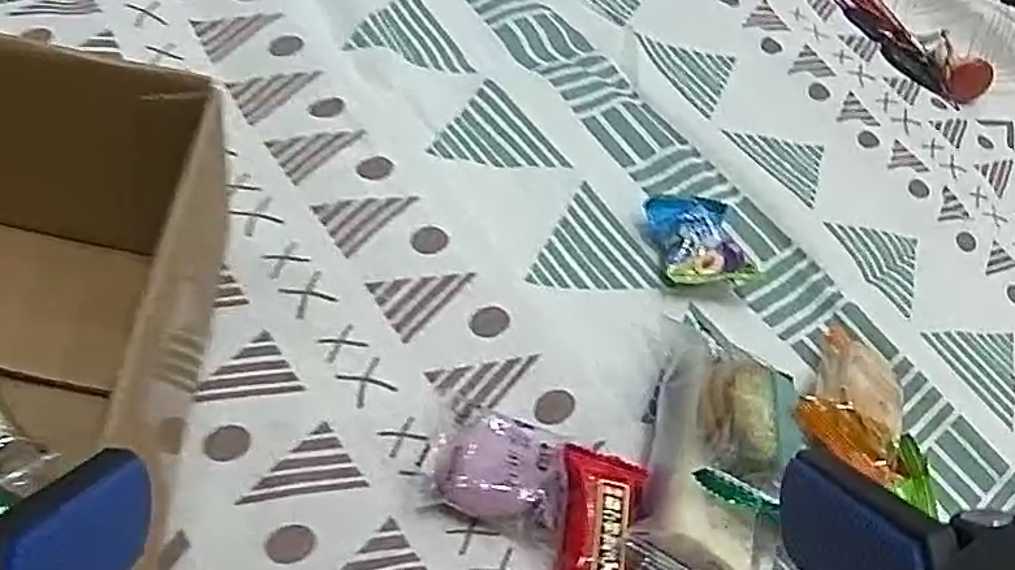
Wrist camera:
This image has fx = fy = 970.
From the camera's view, which side of the orange pack at (854, 400) should I push, left or right, to slide it toward the blue-green pack at (692, 241)?
right

Measured horizontally, which side edge of the photo is a longer distance from the cracker pack at (720, 439): right or left?
left

From the camera, which is not to the right of the other, the orange pack at (854, 400) or the purple pack at (499, 466)?
the purple pack

Would a rightward swipe starting at the purple pack at (499, 466), as seen by the camera, head toward the blue-green pack at (692, 241)?
yes

To tow the cracker pack at (720, 439) toward the nearer side edge of the picture, do you pull it right?
yes

